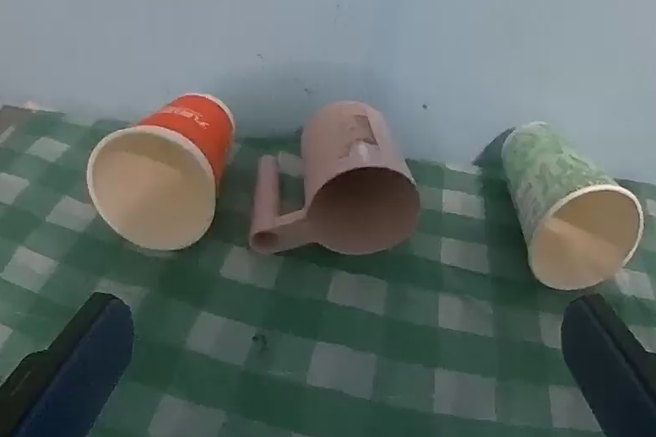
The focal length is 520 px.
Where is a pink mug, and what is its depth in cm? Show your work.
Position in the image: (364, 207)
Edge pixels: (334, 251), (337, 102)
Size in pixels = √((337 - 334)² + (251 - 102)²) = 149 px
Physical size ≈ 10.7 cm
Depth = focal length × physical size / size in pixels = 520 × 10.7 / 149 = 37.3 cm
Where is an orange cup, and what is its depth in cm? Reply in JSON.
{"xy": [153, 175], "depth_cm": 31.5}
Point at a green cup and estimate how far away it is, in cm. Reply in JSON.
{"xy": [580, 222], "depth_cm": 35.3}
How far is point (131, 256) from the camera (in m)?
0.313
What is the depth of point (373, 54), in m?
0.411
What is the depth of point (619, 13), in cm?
37.7
